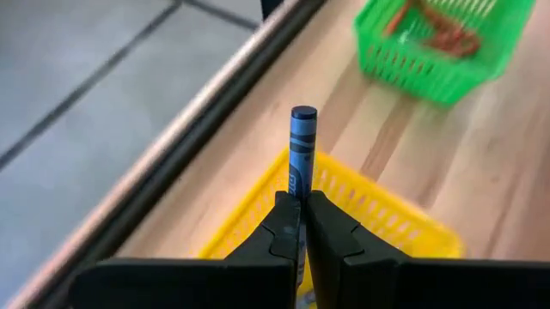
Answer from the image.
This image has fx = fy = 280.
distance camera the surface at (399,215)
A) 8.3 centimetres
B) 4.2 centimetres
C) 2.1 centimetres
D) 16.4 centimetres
D) 16.4 centimetres
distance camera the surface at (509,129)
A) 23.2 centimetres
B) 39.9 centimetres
A) 23.2 centimetres
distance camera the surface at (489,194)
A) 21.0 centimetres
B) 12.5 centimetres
A) 21.0 centimetres
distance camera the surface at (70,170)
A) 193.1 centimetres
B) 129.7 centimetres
B) 129.7 centimetres
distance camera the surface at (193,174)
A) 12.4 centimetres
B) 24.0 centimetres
B) 24.0 centimetres
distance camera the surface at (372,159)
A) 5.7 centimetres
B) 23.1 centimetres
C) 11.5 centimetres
B) 23.1 centimetres
